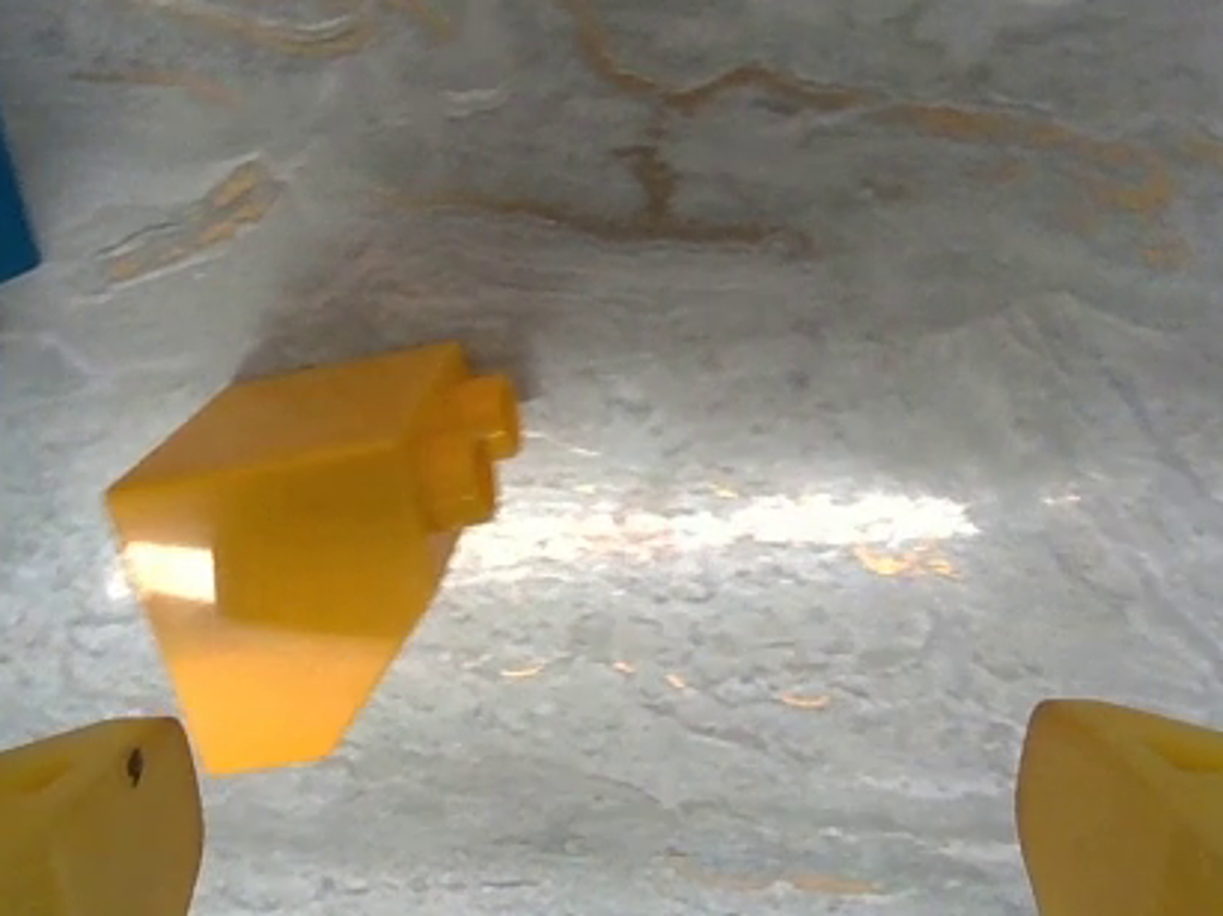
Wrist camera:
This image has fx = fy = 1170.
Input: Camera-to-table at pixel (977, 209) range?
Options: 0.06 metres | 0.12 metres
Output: 0.12 metres
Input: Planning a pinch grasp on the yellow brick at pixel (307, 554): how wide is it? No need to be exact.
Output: 0.03 metres
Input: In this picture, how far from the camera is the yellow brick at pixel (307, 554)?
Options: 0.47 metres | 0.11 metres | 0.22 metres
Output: 0.11 metres
